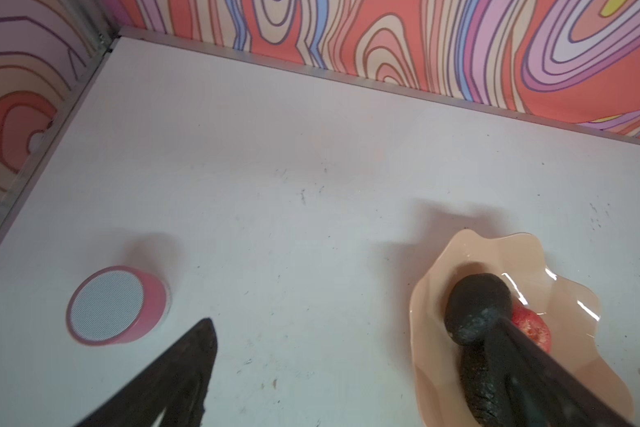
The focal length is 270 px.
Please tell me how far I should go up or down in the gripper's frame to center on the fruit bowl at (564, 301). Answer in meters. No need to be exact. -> The up/down move of the end effector in its own frame that lines it up with the fruit bowl at (564, 301) is 0.20 m down.
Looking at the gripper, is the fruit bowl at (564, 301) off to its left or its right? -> Right, judging by the image.
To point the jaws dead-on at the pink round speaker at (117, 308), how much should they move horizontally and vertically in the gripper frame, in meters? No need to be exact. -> Go 0.20 m to the left and 0.12 m down.
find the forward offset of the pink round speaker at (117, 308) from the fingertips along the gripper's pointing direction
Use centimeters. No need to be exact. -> 11 cm or so.
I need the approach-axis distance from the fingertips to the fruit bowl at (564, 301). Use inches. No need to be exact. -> Looks like 7 in.
